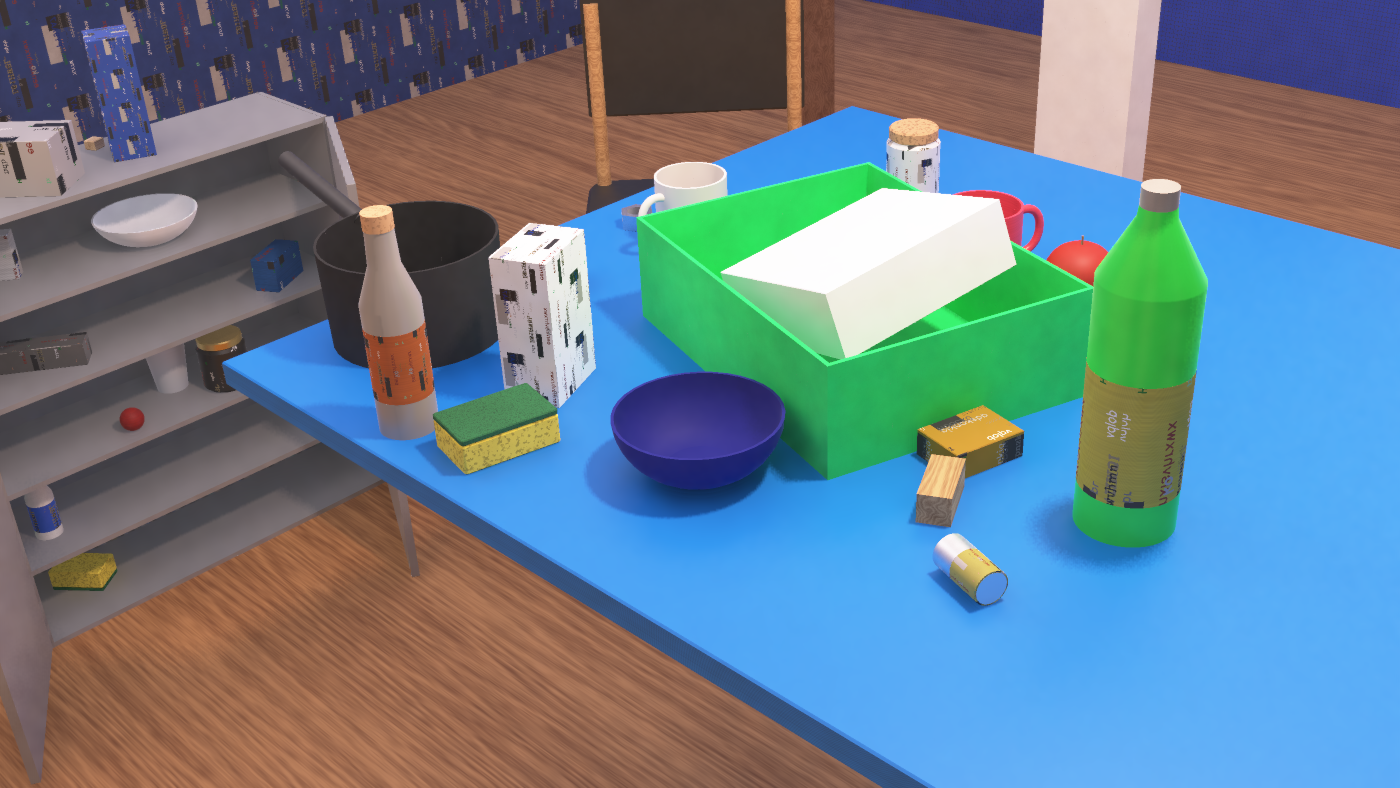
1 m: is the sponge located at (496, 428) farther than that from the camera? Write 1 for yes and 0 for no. 1
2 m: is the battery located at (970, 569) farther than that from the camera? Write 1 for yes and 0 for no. 0
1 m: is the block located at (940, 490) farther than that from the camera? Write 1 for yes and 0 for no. 1
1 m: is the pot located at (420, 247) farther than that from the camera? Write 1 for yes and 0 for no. 1
